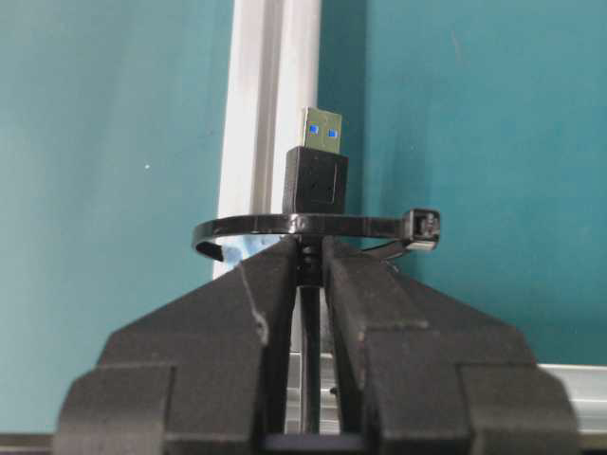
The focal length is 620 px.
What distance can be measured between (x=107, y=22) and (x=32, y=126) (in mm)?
50

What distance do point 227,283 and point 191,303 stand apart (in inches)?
0.54

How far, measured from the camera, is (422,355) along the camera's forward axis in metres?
0.074

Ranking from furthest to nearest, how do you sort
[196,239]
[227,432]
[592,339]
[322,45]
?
[322,45] → [592,339] → [196,239] → [227,432]

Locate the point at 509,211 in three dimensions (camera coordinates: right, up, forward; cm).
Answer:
(7.7, 0.9, 22.5)

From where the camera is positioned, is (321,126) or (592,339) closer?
(321,126)

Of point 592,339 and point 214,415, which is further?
point 592,339

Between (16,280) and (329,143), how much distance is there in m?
0.118

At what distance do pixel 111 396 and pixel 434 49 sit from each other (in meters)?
0.210

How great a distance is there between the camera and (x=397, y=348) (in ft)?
0.248

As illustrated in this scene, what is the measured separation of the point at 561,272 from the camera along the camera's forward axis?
21.9 cm

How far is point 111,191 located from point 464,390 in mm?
175

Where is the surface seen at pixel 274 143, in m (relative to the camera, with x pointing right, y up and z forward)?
(-0.008, 0.030, 0.199)

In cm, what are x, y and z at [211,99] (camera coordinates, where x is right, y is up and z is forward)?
(-3.3, 5.1, 22.9)

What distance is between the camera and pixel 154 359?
72mm

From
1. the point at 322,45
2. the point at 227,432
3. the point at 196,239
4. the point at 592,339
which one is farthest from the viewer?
the point at 322,45

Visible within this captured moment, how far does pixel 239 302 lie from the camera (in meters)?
0.093

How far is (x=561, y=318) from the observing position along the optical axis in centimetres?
21.5

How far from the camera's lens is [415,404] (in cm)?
6.6

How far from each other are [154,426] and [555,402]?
42 millimetres

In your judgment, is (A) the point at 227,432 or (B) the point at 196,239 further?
(B) the point at 196,239

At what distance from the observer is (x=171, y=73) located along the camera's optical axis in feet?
0.759

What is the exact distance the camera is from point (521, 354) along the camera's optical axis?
7.4cm
